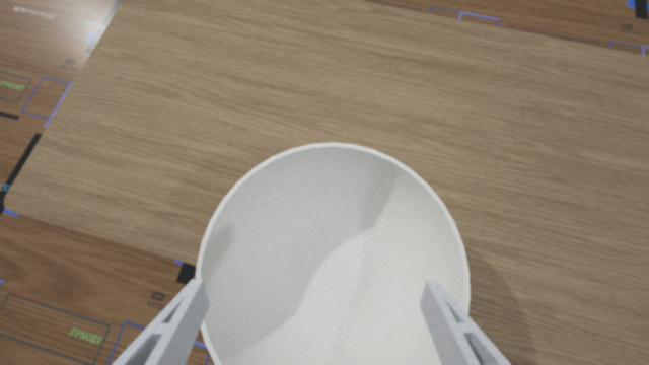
**Could you tell me the side and height adjustment to line the gripper up with the spot at pixel (529, 137)? Answer in a sentence.**
To face the spot at pixel (529, 137) head-on, the hand should translate 19.3 centimeters to the right and 0.9 centimeters up.

**how far left or right do the fingers have to go to be in line with the bowl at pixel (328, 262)
Answer in a sentence.**
The lateral move that lines the hand up with the bowl is 0.7 centimeters to the right.

**i need the depth for the bowl
Tell me briefly.**
The bowl is at a depth of 19.7 centimeters.

**In the wrist image, what vertical offset does the spot at pixel (13, 43) have from the end effector's pointing axis? Answer in a sentence.**
The gripper's vertical error to the spot at pixel (13, 43), expressed in its own frame, is 8.7 centimeters up.

**Which way is the spot at pixel (8, 231) from the fingertips, left or right, and how far? Answer in a sentence.**
In the left-right direction, the spot at pixel (8, 231) is displaced from the claw by 26.5 centimeters to the left.

**Tell me how much farther the gripper must advance to line up with the spot at pixel (8, 231). Answer in a sentence.**
Only counting the approach direction, the spot at pixel (8, 231) is forward of the fingertip plane by 11.3 centimeters.

**Tell me the along-axis distance from the gripper's tips to the spot at pixel (529, 137). Answer in a sentence.**
Along where the gripper points, the separation between its tips and the spot at pixel (529, 137) is 15.6 centimeters.

**Estimate how much forward motion is left before the fingertips draw even with the spot at pixel (13, 43). Answer in a sentence.**
In the pointing direction, the distance still to close between the jaws and the spot at pixel (13, 43) is 24.6 centimeters.

